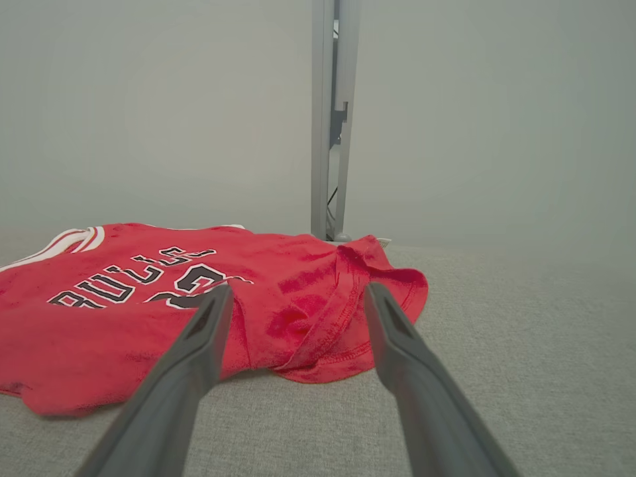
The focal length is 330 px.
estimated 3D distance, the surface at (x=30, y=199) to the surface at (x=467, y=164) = 0.931 metres.
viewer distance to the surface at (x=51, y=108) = 0.613 metres.
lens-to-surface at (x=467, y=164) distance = 0.626 metres.
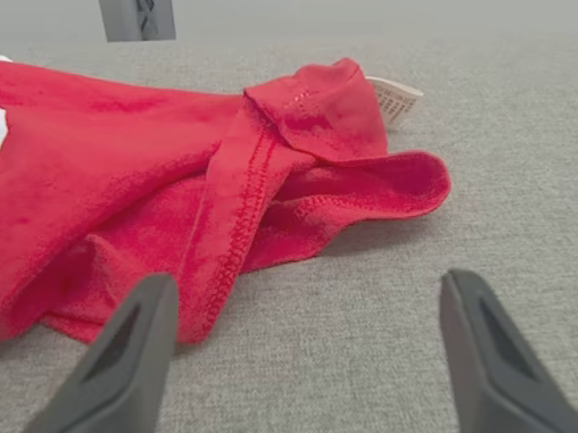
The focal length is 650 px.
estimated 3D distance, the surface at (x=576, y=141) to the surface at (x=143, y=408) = 0.254 metres.
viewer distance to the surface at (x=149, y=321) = 0.091 metres.
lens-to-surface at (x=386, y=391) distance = 0.174 metres.
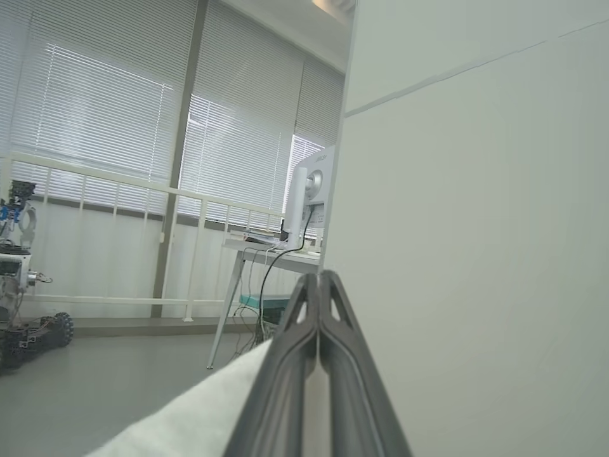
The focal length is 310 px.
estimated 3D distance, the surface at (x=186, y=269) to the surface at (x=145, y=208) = 0.484 metres.
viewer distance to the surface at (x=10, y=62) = 1.696 metres.
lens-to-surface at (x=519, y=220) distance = 0.548 metres.
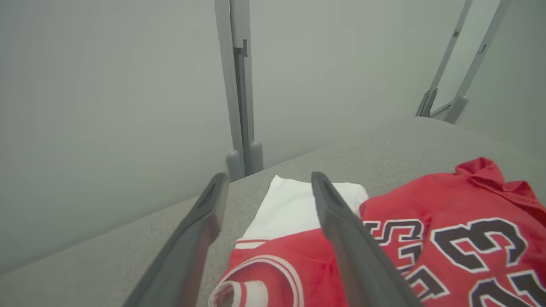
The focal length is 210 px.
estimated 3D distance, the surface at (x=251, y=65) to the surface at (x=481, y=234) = 0.481 metres.
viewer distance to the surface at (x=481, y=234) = 0.163 metres.
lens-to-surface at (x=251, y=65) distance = 0.483 metres.
